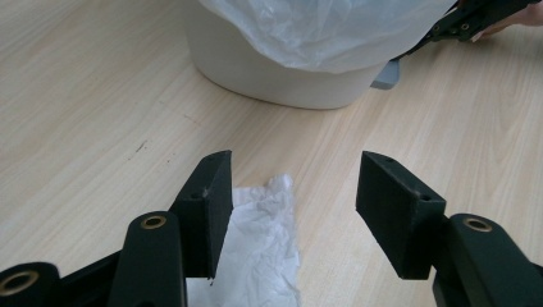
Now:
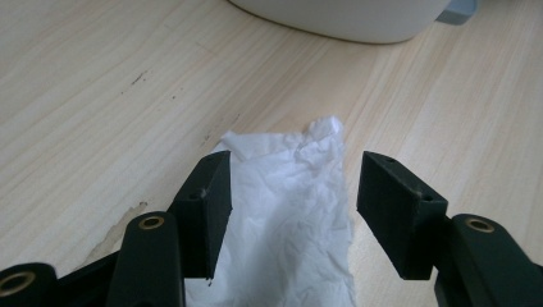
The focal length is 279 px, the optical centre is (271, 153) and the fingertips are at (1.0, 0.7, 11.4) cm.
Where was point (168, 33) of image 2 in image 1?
[162, 108]
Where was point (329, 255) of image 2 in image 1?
[283, 276]
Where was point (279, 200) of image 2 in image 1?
[247, 238]
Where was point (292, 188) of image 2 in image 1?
[256, 229]
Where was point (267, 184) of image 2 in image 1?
[237, 228]
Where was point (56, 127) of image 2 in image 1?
[81, 188]
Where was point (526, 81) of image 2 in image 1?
[436, 133]
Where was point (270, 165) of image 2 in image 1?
[240, 213]
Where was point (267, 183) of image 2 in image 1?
[237, 227]
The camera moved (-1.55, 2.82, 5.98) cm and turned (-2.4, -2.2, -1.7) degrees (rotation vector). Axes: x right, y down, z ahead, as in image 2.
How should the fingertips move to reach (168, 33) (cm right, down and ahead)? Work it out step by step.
In image 1: (162, 108)
Lens distortion: small
Corrected for the turn = (162, 108) rotated by (2.4, 2.2, 1.7) degrees = (175, 94)
Shift in y = 94 − 33 = 61 px
Pixels from centre = 94 − 153 = -59 px
Depth = (focal length × move down − pixels from centre × move ahead) / shift = (279 × 2.82 − (-59) × 5.98) / 61 = (786.78 − (-352.82)) / 61 = 1139.6 / 61 = 18.7 cm
Right of the camera = (x − centre x) × depth / focal length = (168 − 271) × 18.7 / 279 = -6.9 cm
Down from the camera = (y − centre y) × depth / focal length = (33 − 153) × 18.7 / 279 = -8.0 cm
Offset = (right, down, depth) − fingertips = (-6.9, -8.0, 18.7) − (1.0, 0.7, 11.4) = (-7.9, -8.7, 7.3) cm
Between the fingers? no
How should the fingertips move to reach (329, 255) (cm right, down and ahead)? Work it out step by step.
In image 1: (283, 276)
Lens distortion: small
Corrected for the turn = (283, 276) rotated by (2.4, 2.2, 1.7) degrees = (290, 263)
Shift in x = 290 − 329 = -39 px
Pixels from centre = 290 − 271 = 19 px
Depth = (focal length × move right − pixels from centre × move ahead) / shift = (279 × (-1.55) − 19 × 5.98) / (-39) = (-432.45 − 113.62) / (-39) = -546.07 / (-39) = 14.0 cm
Right of the camera = (x − centre x) × depth / focal length = (329 − 271) × 14.0 / 279 = 2.9 cm
Down from the camera = (y − centre y) × depth / focal length = (255 − 153) × 14.0 / 279 = 5.1 cm
Offset = (right, down, depth) − fingertips = (2.9, 5.1, 14.0) − (1.0, 0.7, 11.4) = (1.9, 4.4, 2.6) cm
Between the fingers? no
